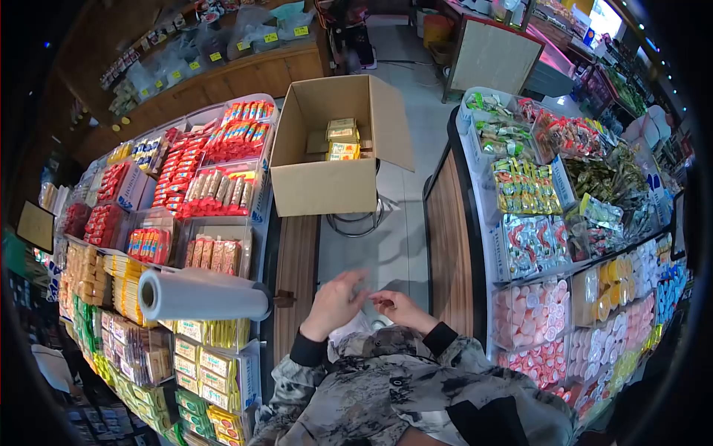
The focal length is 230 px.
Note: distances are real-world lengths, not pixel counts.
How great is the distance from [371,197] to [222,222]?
1.633 feet

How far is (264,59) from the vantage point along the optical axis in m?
1.391

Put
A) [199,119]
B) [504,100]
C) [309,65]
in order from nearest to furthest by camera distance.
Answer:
[504,100] → [199,119] → [309,65]

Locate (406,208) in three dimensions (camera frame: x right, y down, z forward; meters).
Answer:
(0.352, -0.068, 1.504)

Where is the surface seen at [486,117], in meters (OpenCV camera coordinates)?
(0.526, -0.401, 0.730)

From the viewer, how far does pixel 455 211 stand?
91.1 centimetres

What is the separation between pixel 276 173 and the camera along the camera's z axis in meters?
0.613

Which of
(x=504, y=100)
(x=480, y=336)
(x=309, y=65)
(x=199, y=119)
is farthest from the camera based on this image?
(x=309, y=65)

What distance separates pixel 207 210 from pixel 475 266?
2.985 feet

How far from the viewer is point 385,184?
153.7cm

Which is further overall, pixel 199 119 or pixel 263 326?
pixel 199 119

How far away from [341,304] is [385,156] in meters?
0.416

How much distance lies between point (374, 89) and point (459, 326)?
94.0cm

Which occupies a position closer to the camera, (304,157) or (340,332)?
(340,332)

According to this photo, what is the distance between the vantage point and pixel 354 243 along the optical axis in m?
1.449

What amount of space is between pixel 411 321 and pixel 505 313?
0.364 metres

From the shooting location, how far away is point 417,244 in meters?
1.401

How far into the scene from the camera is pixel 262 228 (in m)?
0.765

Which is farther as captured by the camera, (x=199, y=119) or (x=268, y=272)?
(x=199, y=119)

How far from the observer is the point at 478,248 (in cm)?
68.5

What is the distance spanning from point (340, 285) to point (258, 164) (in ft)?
1.783

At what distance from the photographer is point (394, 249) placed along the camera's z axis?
1397 millimetres

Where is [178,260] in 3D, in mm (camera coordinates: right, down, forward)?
(-624, 148, 628)
